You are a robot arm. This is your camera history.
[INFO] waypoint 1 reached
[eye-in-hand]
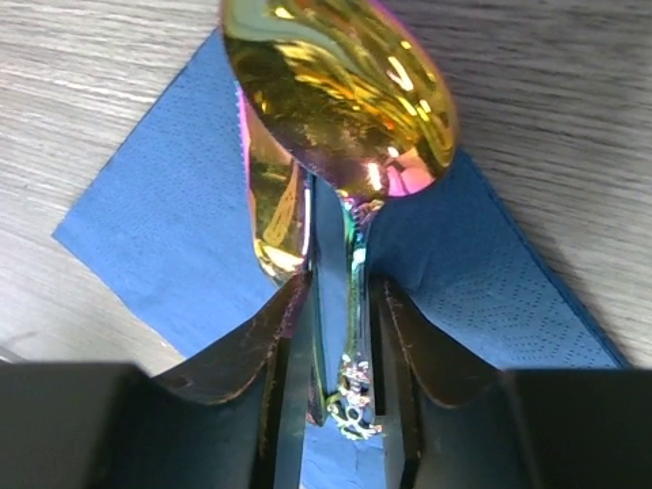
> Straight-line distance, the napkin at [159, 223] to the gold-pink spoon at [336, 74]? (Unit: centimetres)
I get 11.9 cm.
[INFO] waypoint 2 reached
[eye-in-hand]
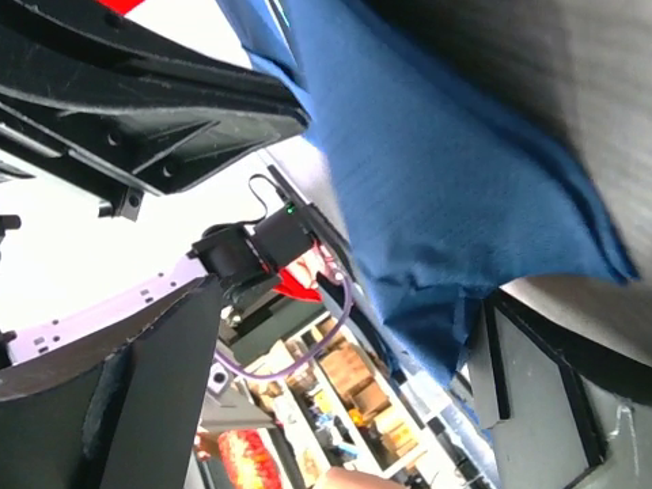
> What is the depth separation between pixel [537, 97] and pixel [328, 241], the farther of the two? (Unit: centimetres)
Close to 49.7 cm.
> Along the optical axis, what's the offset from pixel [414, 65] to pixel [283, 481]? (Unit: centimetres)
Looks like 370.2 cm.
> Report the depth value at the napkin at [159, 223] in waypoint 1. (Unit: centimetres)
Close to 18.7 cm.
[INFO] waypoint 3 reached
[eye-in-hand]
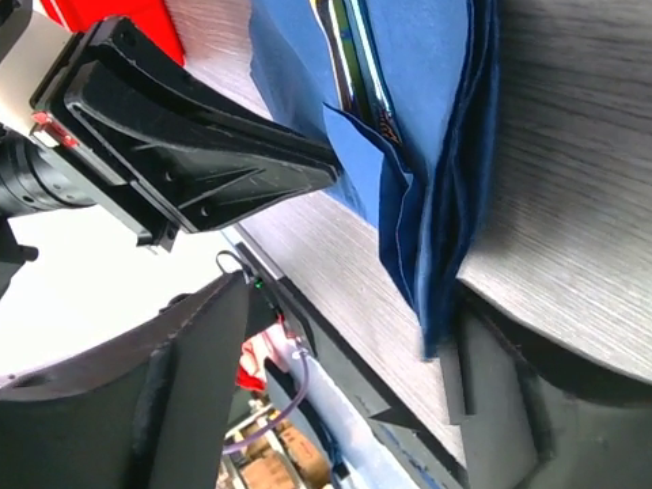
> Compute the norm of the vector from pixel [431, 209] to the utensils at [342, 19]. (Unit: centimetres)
Approximately 8.1 cm.
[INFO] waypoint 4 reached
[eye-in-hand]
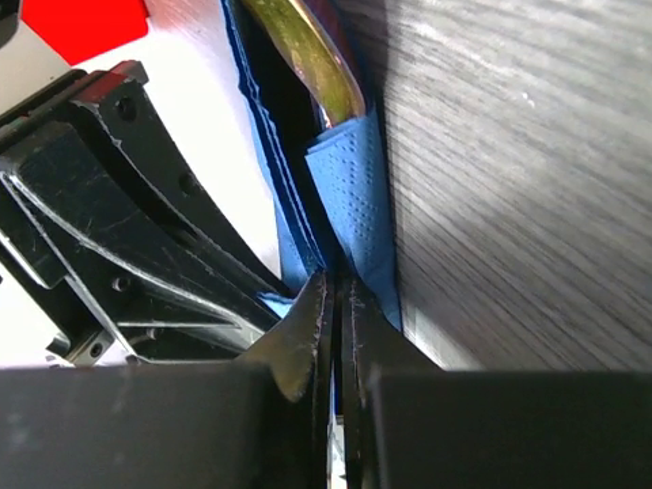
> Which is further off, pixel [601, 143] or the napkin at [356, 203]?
The napkin at [356, 203], by depth.
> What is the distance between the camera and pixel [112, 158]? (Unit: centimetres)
I'd say 17.7 cm.
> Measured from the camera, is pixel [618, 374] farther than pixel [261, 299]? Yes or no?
No
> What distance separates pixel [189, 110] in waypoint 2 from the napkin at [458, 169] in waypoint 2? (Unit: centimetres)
It's about 13.6 cm.
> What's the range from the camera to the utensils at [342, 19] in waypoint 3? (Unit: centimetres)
Roughly 19.0 cm from the viewpoint.
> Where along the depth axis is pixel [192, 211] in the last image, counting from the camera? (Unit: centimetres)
I'd estimate 18.7 cm.
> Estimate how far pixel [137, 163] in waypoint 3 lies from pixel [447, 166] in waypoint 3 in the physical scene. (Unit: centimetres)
Approximately 15.1 cm.
